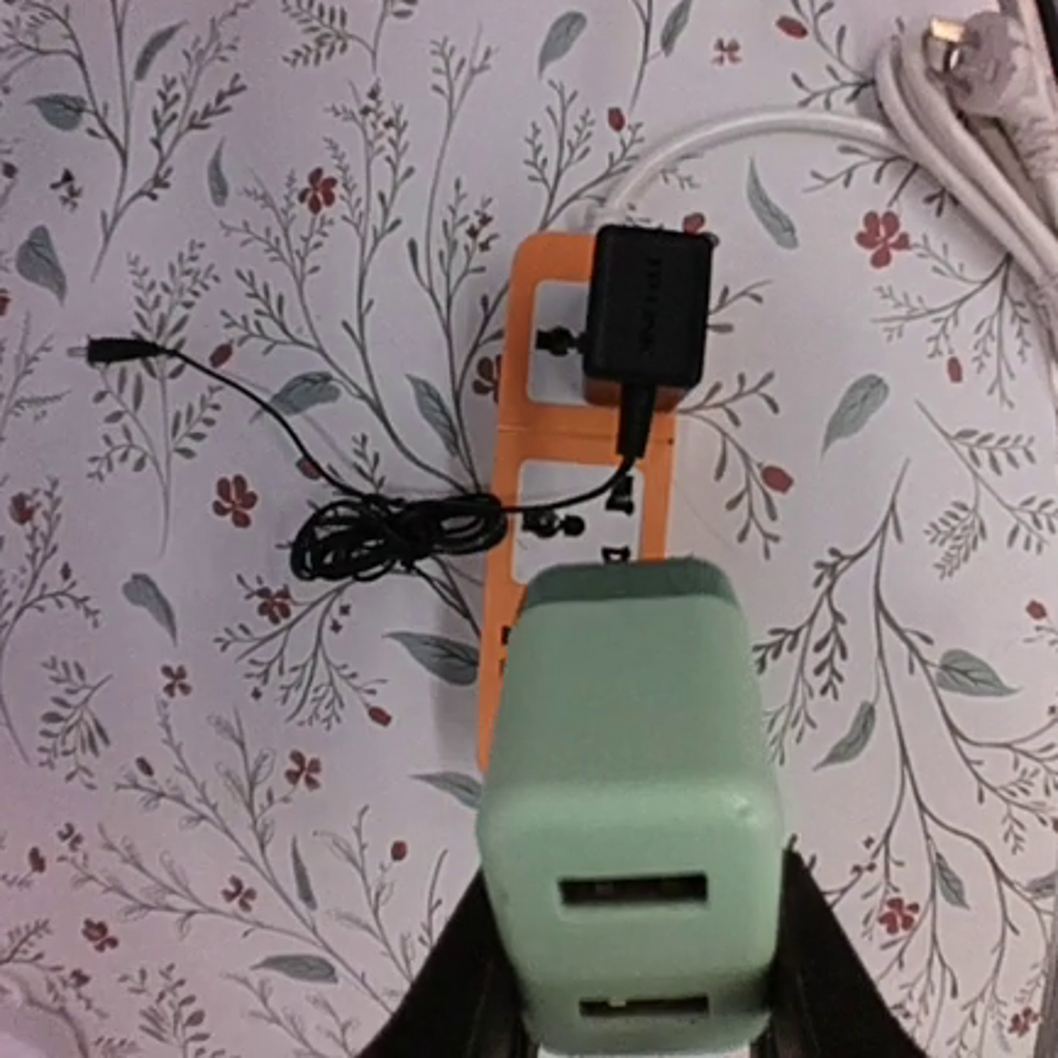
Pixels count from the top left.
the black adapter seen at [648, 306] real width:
25 millimeters
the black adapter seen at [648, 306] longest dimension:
50 millimeters
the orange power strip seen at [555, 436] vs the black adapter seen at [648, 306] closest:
the black adapter
